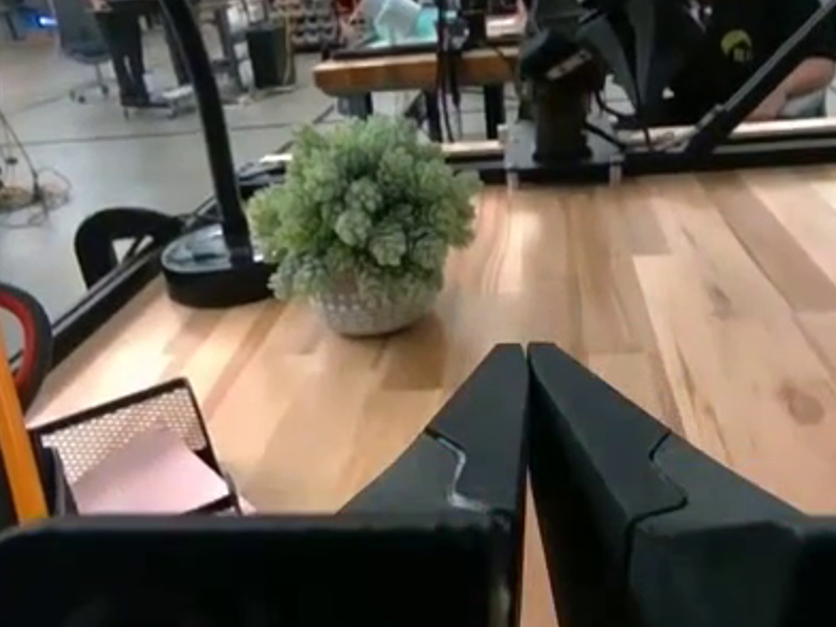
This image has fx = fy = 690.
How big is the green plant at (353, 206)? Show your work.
Real size ≈ 14.5 cm
Edges: (248, 204), (474, 210)
Size in pixels = √((474 - 248)² + (210 - 204)²) = 226 px
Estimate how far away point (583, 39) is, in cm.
55.2
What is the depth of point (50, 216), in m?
3.473
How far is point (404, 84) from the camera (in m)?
1.762
